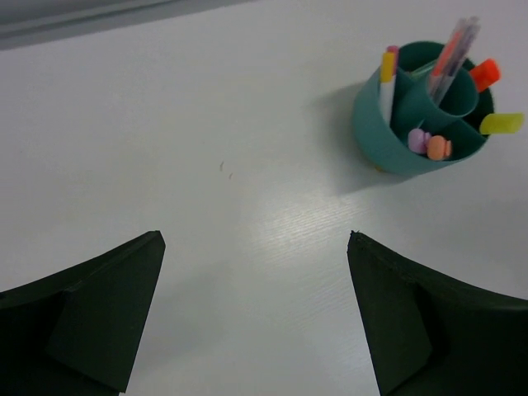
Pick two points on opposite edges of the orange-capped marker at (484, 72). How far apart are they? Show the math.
Real size ≈ 2.5 cm
Edges: (479, 64), (491, 84)
Apparent size = √((491 − 479)² + (84 − 64)²) = 23 px
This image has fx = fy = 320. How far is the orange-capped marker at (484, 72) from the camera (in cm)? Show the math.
Distance = focal length × real size ÷ apparent size = 320 × 2.5 ÷ 23 = 34.8 cm
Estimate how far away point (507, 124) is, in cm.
34.3
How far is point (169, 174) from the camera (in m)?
0.39
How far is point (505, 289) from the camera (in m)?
0.44
